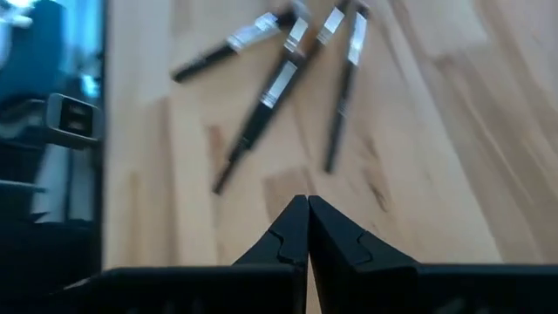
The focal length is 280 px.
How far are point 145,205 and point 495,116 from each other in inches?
11.26

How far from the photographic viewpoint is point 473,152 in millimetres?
168

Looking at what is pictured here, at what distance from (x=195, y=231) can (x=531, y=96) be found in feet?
0.819

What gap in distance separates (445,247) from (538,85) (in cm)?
10.8

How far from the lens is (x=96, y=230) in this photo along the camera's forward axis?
286mm

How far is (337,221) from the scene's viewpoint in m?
0.081

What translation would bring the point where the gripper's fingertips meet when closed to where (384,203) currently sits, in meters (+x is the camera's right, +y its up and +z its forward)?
(0.054, -0.011, 0.072)

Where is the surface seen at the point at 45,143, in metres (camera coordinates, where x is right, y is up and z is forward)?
(-0.241, 0.015, 0.282)

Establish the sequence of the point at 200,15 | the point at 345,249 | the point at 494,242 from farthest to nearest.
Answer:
the point at 200,15
the point at 494,242
the point at 345,249

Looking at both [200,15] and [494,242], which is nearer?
[494,242]

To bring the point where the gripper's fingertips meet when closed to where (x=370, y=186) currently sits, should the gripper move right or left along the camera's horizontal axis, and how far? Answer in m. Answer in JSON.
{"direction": "right", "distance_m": 0.046}

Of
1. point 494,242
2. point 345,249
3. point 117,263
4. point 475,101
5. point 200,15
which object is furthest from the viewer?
point 200,15

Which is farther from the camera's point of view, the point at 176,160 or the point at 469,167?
the point at 176,160

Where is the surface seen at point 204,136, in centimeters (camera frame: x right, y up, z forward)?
(-7.3, 2.0, 25.9)

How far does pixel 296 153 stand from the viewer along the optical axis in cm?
21.6

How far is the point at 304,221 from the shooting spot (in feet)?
0.267

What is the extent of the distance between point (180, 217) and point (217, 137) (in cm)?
7.7

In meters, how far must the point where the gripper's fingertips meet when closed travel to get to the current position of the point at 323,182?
0.094

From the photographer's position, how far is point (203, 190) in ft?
0.800

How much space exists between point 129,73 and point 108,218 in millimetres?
167

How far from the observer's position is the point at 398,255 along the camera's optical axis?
6.4 centimetres

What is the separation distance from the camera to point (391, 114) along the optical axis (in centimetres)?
19.4

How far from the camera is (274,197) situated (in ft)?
0.705

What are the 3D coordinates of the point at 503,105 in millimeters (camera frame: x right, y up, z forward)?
(131, 31, 168)

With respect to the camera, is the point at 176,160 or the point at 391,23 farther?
the point at 176,160

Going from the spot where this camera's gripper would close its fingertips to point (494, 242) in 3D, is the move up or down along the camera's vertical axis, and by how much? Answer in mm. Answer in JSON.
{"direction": "down", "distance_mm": 28}

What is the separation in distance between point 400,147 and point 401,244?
61mm
